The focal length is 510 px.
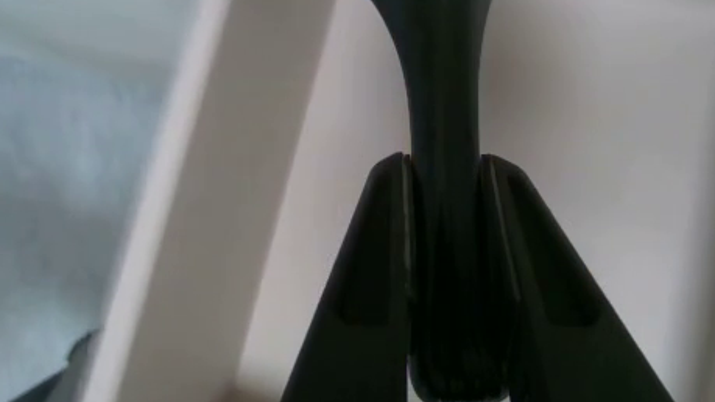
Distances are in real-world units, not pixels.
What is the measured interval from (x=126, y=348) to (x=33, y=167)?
89.8cm

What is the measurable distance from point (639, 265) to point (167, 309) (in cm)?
31.9

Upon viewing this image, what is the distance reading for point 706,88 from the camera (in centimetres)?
33.4

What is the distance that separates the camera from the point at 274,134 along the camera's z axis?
376 millimetres

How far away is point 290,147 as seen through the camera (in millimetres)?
404

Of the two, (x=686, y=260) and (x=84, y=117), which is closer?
(x=686, y=260)

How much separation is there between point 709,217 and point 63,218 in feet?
3.41

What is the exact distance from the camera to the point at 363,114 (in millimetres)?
400

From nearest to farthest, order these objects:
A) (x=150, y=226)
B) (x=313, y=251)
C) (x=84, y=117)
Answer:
(x=150, y=226)
(x=313, y=251)
(x=84, y=117)

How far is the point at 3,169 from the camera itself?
104.8 cm

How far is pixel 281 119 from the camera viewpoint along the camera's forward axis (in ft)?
1.24

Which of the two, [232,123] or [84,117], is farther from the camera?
[84,117]

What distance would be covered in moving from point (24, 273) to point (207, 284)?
2.868ft

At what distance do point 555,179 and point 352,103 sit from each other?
6.53 inches

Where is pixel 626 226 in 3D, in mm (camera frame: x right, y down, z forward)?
(198, 19, 359)

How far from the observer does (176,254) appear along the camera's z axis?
311 mm

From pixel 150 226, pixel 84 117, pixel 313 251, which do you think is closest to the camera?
pixel 150 226

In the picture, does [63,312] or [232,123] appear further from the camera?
[63,312]

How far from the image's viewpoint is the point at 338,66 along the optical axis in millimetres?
404

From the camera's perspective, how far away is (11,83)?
104.4 centimetres

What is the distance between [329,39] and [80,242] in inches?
31.32

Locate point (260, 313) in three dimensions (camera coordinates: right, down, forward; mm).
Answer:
(-75, 89, 417)

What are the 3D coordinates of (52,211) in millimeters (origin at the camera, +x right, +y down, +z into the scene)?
(-567, 18, 1017)
